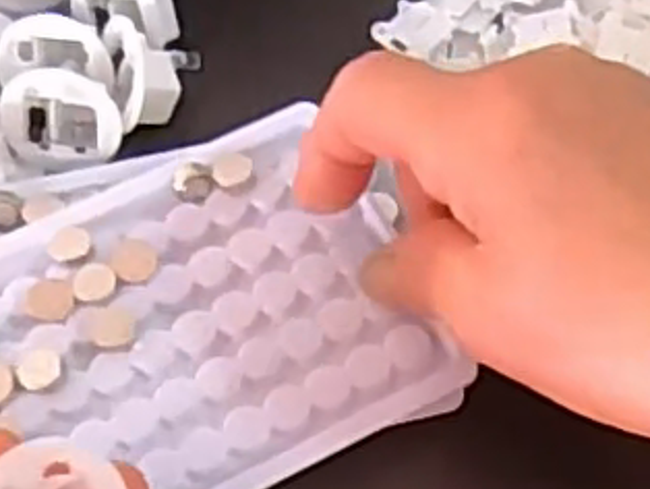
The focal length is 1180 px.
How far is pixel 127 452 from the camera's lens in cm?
29.8

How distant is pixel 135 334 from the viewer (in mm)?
313

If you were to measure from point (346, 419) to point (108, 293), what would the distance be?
7.1 cm

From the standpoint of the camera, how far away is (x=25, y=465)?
0.228 m

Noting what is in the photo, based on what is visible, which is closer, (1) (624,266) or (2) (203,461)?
(1) (624,266)

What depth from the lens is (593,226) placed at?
22.7 cm

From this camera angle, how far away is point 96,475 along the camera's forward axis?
0.238 metres

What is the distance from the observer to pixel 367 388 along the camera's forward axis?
0.989 ft

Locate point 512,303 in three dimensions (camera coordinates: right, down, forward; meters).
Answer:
(0.038, 0.012, 0.237)

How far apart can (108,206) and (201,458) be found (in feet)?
0.257

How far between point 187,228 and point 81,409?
56mm

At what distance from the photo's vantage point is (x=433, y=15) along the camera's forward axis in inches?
14.38

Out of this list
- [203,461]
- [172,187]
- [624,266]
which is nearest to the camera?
[624,266]

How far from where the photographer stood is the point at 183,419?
0.989ft

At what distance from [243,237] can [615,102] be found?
120mm

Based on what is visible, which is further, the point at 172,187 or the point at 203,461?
the point at 172,187

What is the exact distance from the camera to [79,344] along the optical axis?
0.311 m

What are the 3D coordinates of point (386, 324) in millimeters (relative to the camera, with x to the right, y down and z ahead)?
(16, 21, 309)

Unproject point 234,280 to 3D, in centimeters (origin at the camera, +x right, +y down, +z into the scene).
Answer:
(-2.4, 1.0, 31.8)

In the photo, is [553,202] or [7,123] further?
[7,123]

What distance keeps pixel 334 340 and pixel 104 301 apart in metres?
0.061

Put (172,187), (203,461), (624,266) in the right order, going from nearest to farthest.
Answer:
(624,266), (203,461), (172,187)

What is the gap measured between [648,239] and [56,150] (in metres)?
0.194
